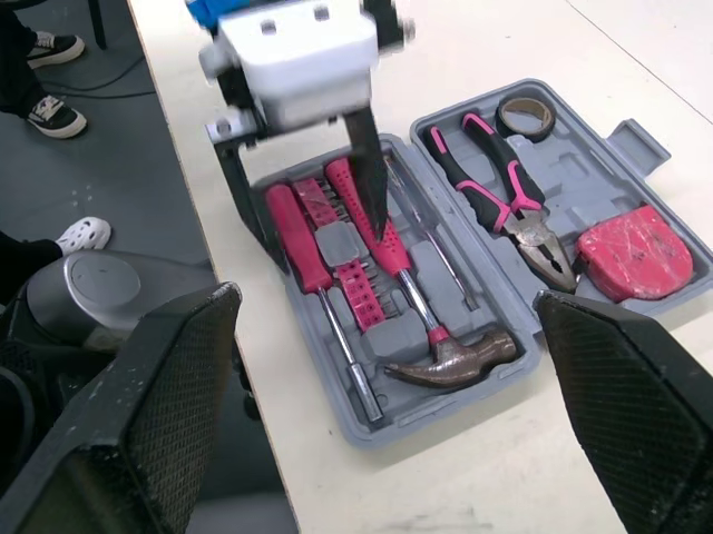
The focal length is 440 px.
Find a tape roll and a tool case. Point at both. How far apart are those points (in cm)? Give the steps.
Tape roll: at (540, 110), depth ≈ 33.2 cm
Tool case: at (591, 177), depth ≈ 30.1 cm
Gap across the image ≈ 6.2 cm
Depth gap = 33.2 − 30.1 = 3.1 cm
Total distance = √(gap across the image² + depth gap²) = √(6.2² + 3.1²) = 6.9 cm
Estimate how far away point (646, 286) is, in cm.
25.2
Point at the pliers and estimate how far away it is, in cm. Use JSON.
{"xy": [518, 219], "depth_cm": 29.3}
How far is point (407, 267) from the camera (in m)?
0.278
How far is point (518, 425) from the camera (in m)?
0.241
